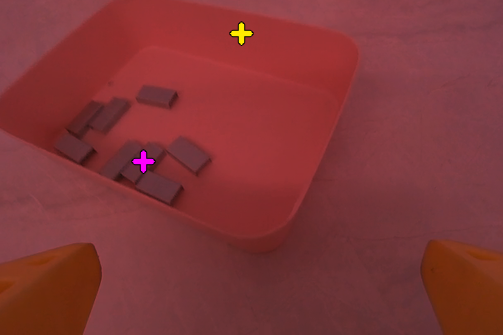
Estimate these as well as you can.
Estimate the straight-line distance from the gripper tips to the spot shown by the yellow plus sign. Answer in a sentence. The spot shown by the yellow plus sign lies roughly 16.3cm from the fingertips.
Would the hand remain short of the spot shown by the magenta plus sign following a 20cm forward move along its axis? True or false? False.
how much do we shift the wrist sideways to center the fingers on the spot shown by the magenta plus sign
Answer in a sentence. Compared with the fingertips, the spot shown by the magenta plus sign sits off to the side by 6.9cm to the left.
